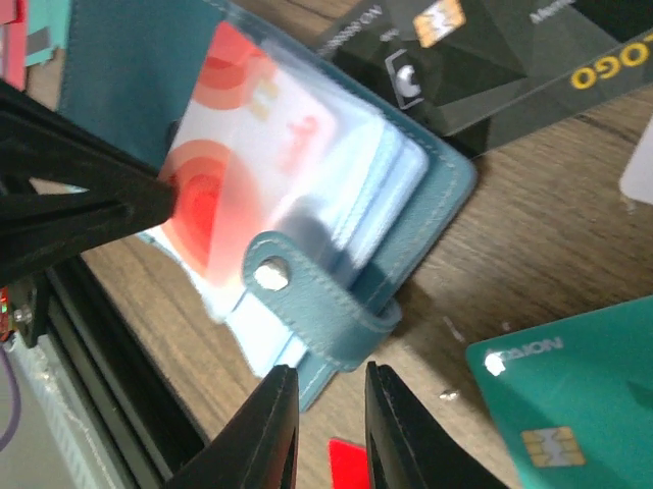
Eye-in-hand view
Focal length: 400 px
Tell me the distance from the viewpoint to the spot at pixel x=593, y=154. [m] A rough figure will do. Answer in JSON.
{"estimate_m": 0.08}
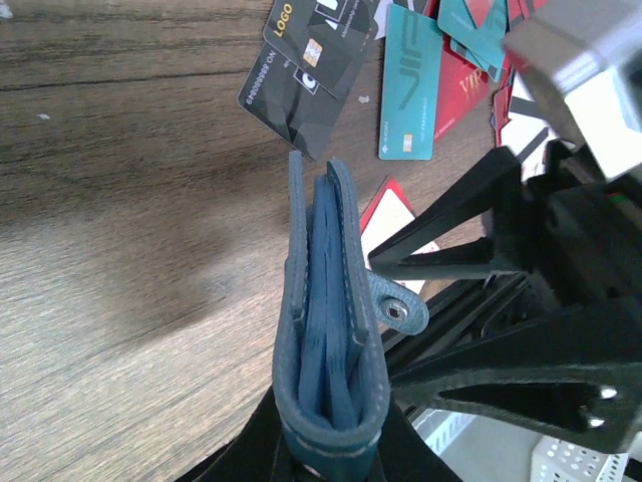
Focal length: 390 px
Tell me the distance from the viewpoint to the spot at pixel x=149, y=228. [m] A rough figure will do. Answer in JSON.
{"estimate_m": 0.16}
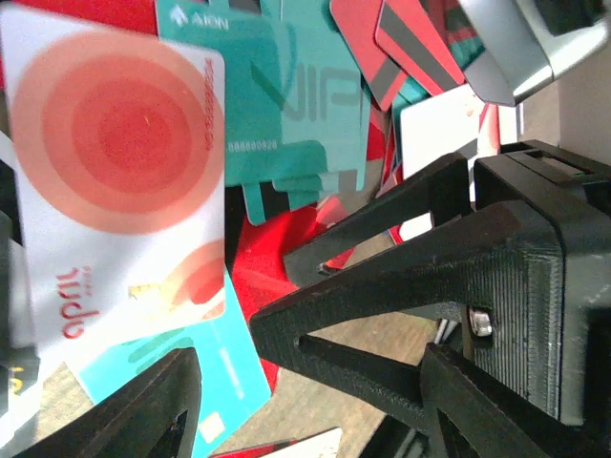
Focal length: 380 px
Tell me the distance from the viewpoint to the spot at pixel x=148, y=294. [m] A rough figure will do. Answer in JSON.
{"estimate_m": 0.12}
